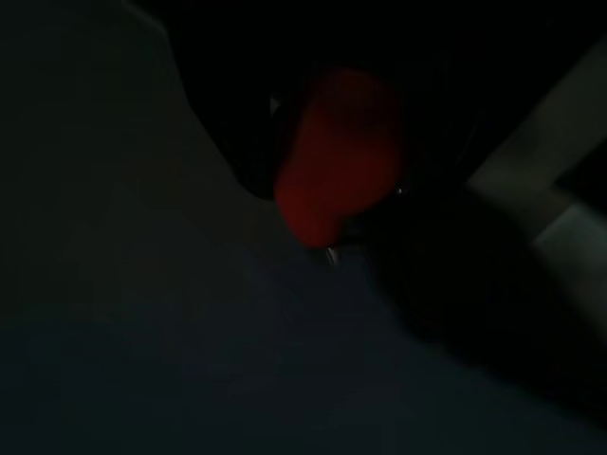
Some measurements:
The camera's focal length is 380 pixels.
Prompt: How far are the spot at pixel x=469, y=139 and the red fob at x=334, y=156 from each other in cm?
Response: 3

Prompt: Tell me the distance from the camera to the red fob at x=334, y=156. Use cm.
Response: 8

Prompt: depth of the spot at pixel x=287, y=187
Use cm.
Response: 9

